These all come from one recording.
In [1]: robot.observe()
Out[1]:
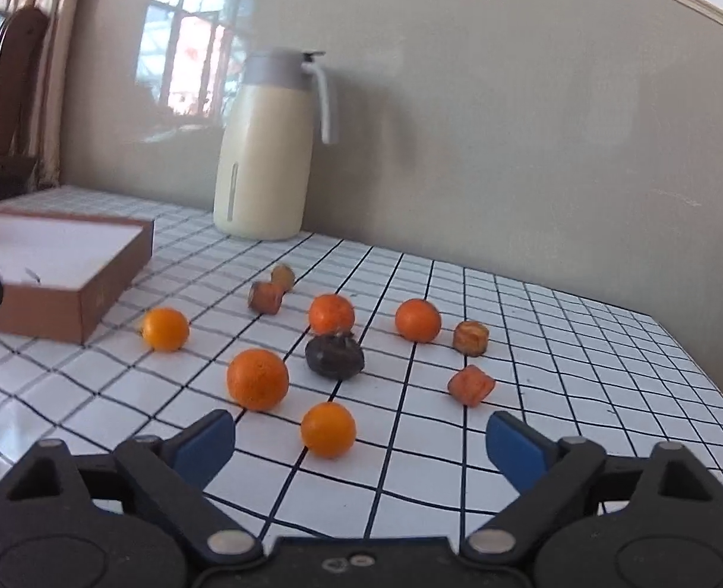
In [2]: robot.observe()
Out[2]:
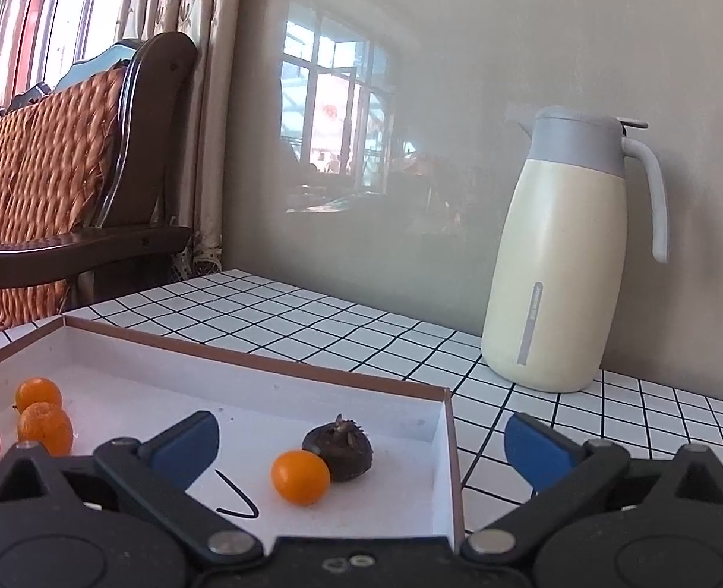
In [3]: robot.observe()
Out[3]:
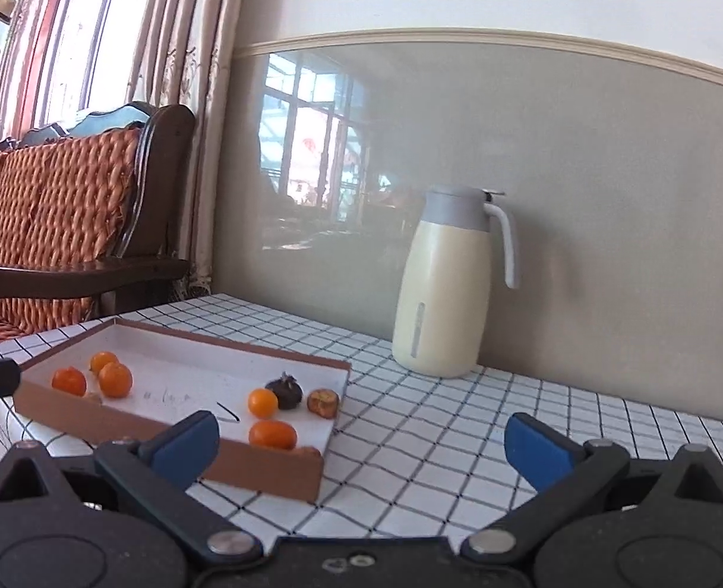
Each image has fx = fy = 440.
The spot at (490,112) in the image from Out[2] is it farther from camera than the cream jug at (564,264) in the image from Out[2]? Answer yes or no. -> yes
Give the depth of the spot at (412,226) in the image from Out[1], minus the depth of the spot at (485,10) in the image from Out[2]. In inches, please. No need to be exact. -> 9
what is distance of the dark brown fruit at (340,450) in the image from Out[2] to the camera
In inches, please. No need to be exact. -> 10
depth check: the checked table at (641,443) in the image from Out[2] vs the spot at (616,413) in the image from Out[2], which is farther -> spot at (616,413) in the image from Out[2]
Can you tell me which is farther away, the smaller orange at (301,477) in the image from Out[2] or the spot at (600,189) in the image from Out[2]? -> spot at (600,189) in the image from Out[2]
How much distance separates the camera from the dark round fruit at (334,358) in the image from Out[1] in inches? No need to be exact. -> 13
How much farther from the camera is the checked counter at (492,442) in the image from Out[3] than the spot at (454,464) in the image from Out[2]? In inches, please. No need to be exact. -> 9
